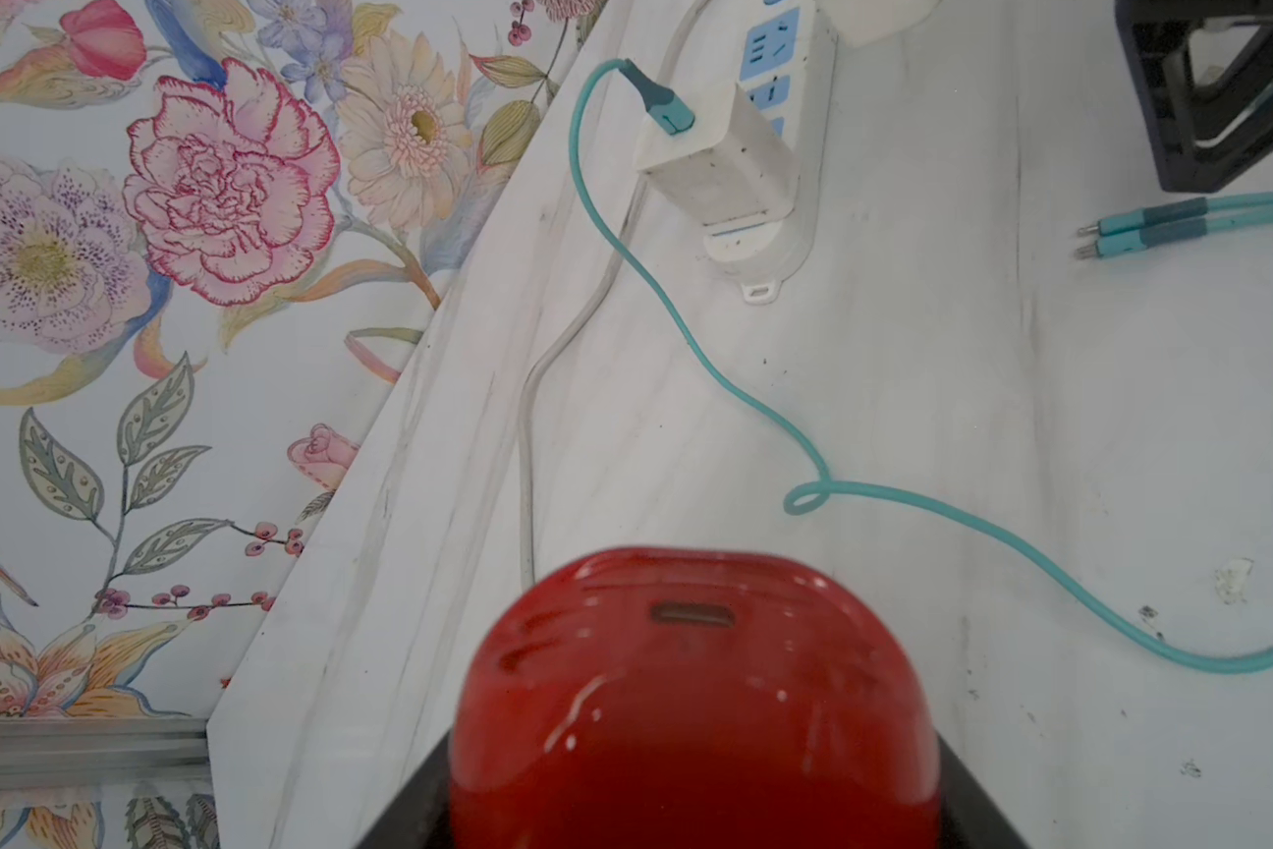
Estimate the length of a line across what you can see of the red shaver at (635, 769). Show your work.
Physical size ≈ 5.1 cm
Endpoints: (452, 769), (940, 769)
Apparent size = 940 - 452 = 488 px
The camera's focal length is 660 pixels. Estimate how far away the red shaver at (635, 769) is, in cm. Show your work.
Distance from the camera = focal length × physical size / apparent size = 660 × 5.1 / 488 = 6.9 cm
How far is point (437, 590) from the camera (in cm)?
42.8
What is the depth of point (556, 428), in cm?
40.6
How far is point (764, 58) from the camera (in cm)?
35.3
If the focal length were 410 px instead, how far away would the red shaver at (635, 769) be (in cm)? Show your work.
Distance from the camera = focal length × physical size / apparent size = 410 × 5.1 / 488 = 4.3 cm
